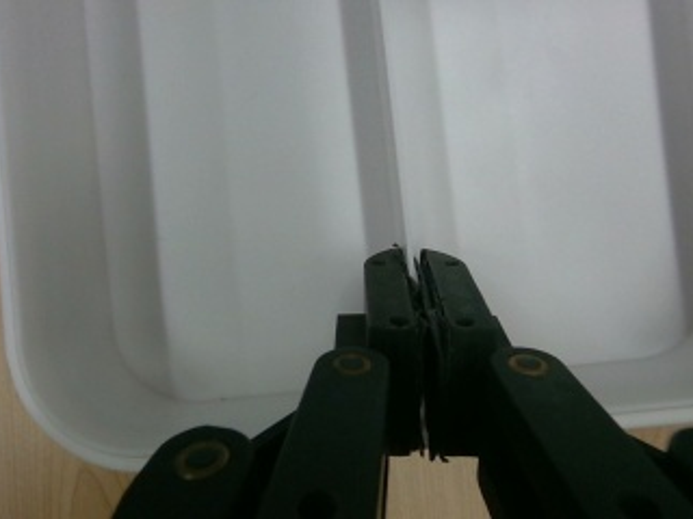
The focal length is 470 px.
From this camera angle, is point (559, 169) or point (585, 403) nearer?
point (585, 403)

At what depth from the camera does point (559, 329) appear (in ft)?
0.576

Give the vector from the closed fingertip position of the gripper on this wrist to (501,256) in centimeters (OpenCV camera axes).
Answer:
(4.5, -0.8, 6.6)

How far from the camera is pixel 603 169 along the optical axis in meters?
0.176

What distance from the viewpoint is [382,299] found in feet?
0.297

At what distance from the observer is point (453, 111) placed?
180mm

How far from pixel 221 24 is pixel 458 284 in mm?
151

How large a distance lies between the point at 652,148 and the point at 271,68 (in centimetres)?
15.1

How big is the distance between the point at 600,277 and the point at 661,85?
7.8 cm

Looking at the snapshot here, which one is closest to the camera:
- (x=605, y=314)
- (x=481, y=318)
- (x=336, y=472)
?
(x=336, y=472)

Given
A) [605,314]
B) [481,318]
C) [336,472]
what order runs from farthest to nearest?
[605,314]
[481,318]
[336,472]

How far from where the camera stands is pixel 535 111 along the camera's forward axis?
178mm

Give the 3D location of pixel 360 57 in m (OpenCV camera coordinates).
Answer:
(0.006, -0.078, 0.180)

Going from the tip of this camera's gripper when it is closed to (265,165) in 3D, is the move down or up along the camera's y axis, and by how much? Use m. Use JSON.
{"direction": "up", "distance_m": 0.043}

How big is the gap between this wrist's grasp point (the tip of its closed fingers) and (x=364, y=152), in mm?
83

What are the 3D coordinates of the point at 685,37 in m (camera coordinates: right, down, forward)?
(0.127, -0.084, 0.169)

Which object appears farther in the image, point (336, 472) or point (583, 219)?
point (583, 219)

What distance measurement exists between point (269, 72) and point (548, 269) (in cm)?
13.2

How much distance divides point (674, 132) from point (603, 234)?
0.048m

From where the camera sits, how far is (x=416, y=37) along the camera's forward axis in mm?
180

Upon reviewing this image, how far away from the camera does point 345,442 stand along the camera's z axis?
0.187 feet

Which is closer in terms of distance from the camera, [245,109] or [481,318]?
[481,318]

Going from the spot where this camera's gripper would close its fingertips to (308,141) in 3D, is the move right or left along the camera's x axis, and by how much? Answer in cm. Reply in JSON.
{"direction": "left", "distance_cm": 2.9}

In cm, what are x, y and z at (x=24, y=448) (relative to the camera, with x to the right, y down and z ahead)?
(-14.8, 8.7, 22.3)

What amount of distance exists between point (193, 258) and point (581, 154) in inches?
6.10

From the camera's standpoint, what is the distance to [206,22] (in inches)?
7.33

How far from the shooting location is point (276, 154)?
0.602 feet
